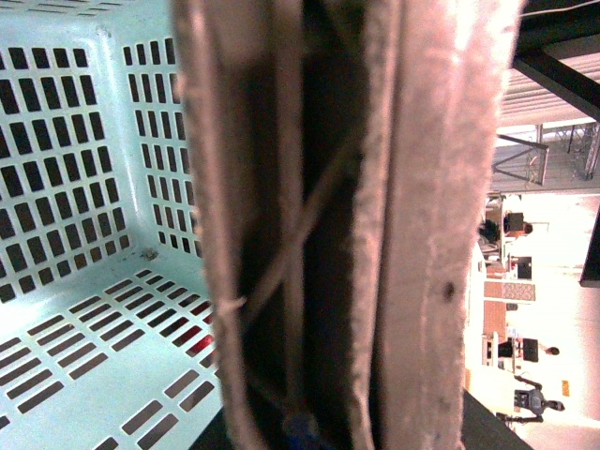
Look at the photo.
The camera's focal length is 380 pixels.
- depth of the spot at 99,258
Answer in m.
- 0.122 metres
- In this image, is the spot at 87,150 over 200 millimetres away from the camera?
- No
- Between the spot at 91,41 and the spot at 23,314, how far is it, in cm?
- 8.0 centimetres
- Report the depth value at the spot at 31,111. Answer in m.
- 0.098 metres
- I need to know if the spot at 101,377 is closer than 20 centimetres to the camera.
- Yes
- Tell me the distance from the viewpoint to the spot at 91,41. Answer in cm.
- 10.6 centimetres
